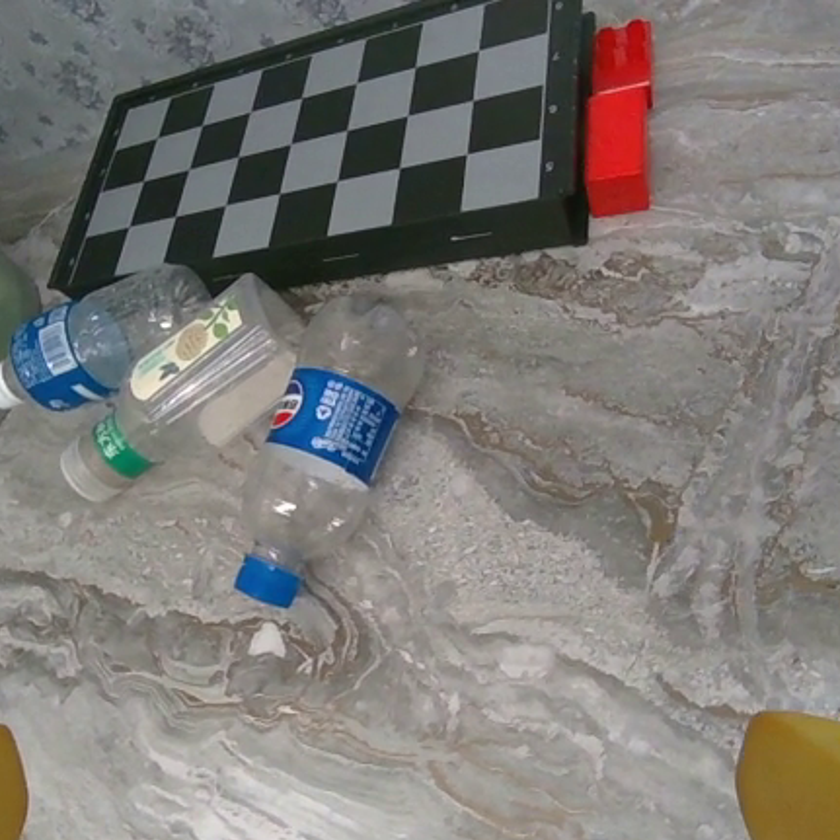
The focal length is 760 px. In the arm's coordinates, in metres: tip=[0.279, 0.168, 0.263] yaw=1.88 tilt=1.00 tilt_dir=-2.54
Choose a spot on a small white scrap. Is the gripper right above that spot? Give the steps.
Small white scrap: at (266, 638)
Spot straight below the gripper: (645, 832)
Gap right in the picture ≈ -0.170 m
Gap up in the picture ≈ 0.097 m
Picture right, in the arm's axes = (cos(yaw), sin(yaw)) = (cos(1.88), sin(1.88)) = (-0.304, 0.953)
Picture up, in the arm's axes = (-sin(yaw), cos(yaw)) = (-0.953, -0.304)
Move = gap right × picture right + gap up × picture up = -0.170 × (-0.304, 0.953) + 0.097 × (-0.953, -0.304) = (-0.041, -0.191) m
New position = tip + move = (0.279, 0.168) + (-0.041, -0.191) = (0.238, -0.023) m
Length of the move = √((-0.041)² + (-0.191)²) = 0.195 m
Lined up (within 0.02 m)? 0.195 ≥ 0.02, so no
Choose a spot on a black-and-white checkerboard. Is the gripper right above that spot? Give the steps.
Black-and-white checkerboard: at (349, 137)
Spot straight below the gripper: (645, 832)
Gap right in the picture ≈ -0.096 m
Gap up in the picture ≈ 0.381 m
Picture right, in the arm's axes = (cos(yaw), sin(yaw)) = (cos(1.88), sin(1.88)) = (-0.304, 0.953)
Picture up, in the arm's axes = (-sin(yaw), cos(yaw)) = (-0.953, -0.304)
Move = gap right × picture right + gap up × picture up = -0.096 × (-0.304, 0.953) + 0.381 × (-0.953, -0.304) = (-0.334, -0.207) m
New position = tip + move = (0.279, 0.168) + (-0.334, -0.207) = (-0.055, -0.039) m
Length of the move = √((-0.334)² + (-0.207)²) = 0.393 m
Lined up (within 0.02 m)? 0.393 ≥ 0.02, so no
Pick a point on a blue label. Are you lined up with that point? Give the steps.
Blue label: at (47, 359)
Spot straight below the gripper: (645, 832)
Gap right in the picture ≈ -0.294 m
Gap up in the picture ≈ 0.270 m
Picture right, in the arm's axes = (cos(yaw), sin(yaw)) = (cos(1.88), sin(1.88)) = (-0.304, 0.953)
Picture up, in the arm's axes = (-sin(yaw), cos(yaw)) = (-0.953, -0.304)
Move = gap right × picture right + gap up × picture up = -0.294 × (-0.304, 0.953) + 0.270 × (-0.953, -0.304) = (-0.168, -0.362) m
New position = tip + move = (0.279, 0.168) + (-0.168, -0.362) = (0.111, -0.194) m
Length of the move = √((-0.168)² + (-0.362)²) = 0.399 m
Lined up (within 0.02 m)? 0.399 ≥ 0.02, so no
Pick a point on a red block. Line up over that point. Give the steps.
Red block: at (618, 117)
Spot straight below the gripper: (645, 832)
Gap right in the picture ≈ 0.053 m, ignoring height (the point only appears left of the landing spot because of the viewpoint)
Gap up in the picture ≈ 0.334 m
Picture right, in the arm's axes = (cos(yaw), sin(yaw)) = (cos(1.88), sin(1.88)) = (-0.304, 0.953)
Picture up, in the arm's axes = (-sin(yaw), cos(yaw)) = (-0.953, -0.304)
Move = gap right × picture right + gap up × picture up = 0.053 × (-0.304, 0.953) + 0.334 × (-0.953, -0.304) = (-0.334, -0.051) m
New position = tip + move = (0.279, 0.168) + (-0.334, -0.051) = (-0.055, 0.117) m
Length of the move = √((-0.334)² + (-0.051)²) = 0.338 m
Already lined up (within 0.02 m)? 0.338 ≥ 0.02, so no
